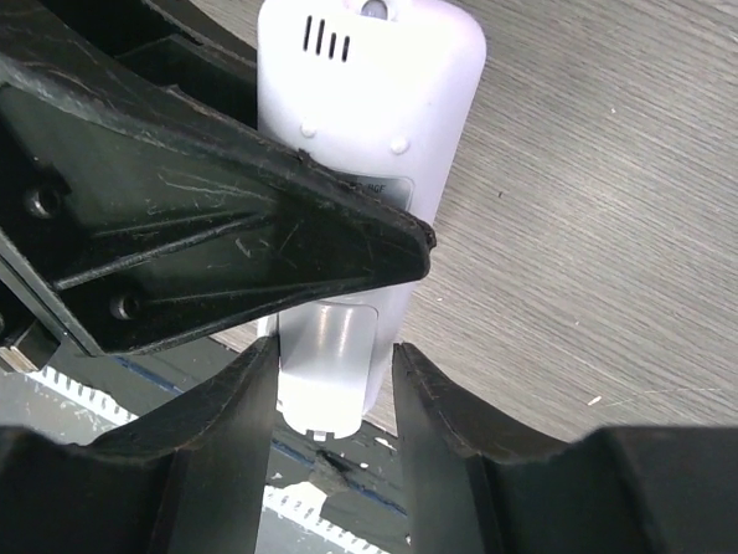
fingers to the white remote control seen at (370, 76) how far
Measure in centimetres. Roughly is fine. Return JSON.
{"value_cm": 8}
